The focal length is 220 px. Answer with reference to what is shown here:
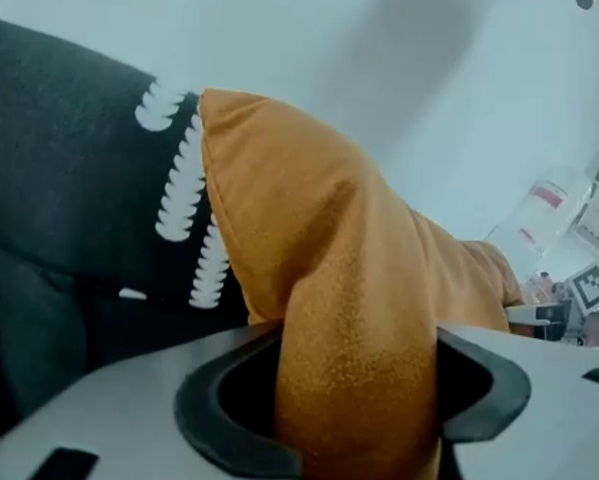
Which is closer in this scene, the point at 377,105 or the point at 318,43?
the point at 318,43

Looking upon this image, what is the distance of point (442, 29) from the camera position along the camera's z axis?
216 mm

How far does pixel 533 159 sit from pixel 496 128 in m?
0.422

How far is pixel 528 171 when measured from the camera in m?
0.541

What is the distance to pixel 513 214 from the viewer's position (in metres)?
0.682

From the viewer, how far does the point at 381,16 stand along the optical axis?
0.207 m

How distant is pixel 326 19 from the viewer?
209 millimetres

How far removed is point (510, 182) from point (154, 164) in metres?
1.040

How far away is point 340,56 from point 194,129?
23.0cm

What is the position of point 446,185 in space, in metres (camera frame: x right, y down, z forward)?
(0.398, -0.146, 0.485)

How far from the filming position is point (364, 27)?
0.220m

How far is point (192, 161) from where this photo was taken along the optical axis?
24.1cm

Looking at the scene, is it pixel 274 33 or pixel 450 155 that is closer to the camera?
pixel 274 33

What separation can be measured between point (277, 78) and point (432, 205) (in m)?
0.508

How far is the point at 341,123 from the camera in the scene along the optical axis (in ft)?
1.069

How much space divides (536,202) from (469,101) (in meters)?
0.753

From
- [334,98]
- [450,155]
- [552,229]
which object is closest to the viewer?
[334,98]

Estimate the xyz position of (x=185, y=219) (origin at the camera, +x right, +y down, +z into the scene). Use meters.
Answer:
(-0.143, -0.022, 0.266)

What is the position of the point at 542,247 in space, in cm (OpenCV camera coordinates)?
(103.8, 6.9, 57.1)

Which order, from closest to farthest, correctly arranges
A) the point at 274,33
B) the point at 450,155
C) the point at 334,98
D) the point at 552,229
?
1. the point at 274,33
2. the point at 334,98
3. the point at 450,155
4. the point at 552,229

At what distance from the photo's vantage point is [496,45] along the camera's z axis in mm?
224

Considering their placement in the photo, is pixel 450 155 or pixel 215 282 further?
pixel 450 155

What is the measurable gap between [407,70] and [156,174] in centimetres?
41.0
